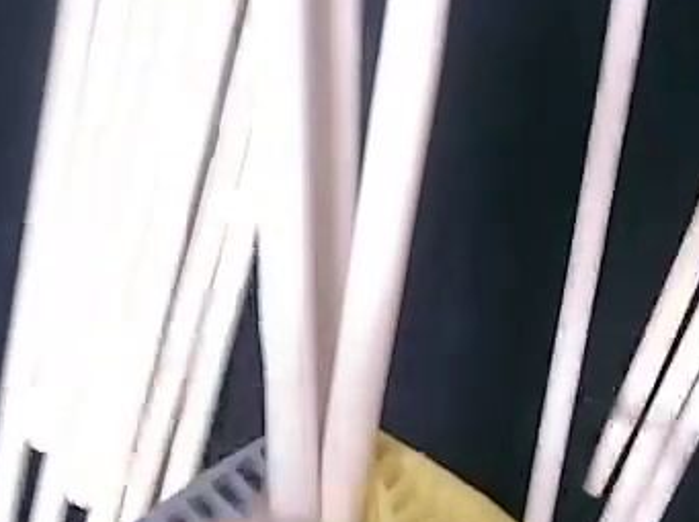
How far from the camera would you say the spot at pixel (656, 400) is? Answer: 0.178 metres
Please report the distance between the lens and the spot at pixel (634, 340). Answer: 0.176 metres
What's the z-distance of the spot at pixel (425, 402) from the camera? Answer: 0.182 metres
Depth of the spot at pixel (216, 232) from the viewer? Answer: 0.174 metres
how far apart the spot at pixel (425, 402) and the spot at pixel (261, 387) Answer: 0.033 metres
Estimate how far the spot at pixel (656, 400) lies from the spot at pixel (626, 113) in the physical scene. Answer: 0.056 metres
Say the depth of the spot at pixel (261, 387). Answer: 0.183 metres
